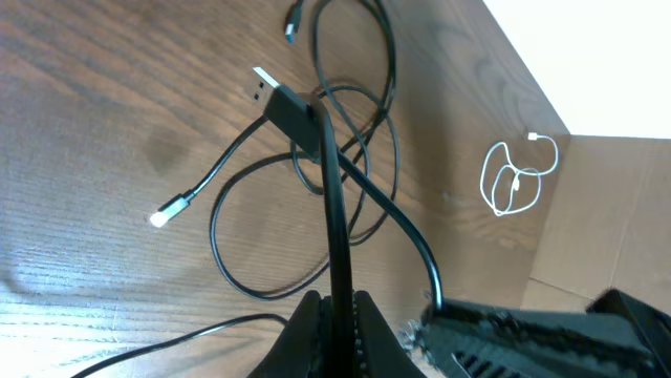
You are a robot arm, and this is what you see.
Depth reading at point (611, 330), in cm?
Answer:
13 cm
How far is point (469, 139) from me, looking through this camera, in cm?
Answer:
57 cm
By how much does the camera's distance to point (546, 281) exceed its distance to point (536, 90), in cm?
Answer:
17 cm
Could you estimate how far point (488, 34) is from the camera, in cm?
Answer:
55 cm
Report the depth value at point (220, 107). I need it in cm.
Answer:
29 cm
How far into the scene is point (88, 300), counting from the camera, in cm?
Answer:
25 cm
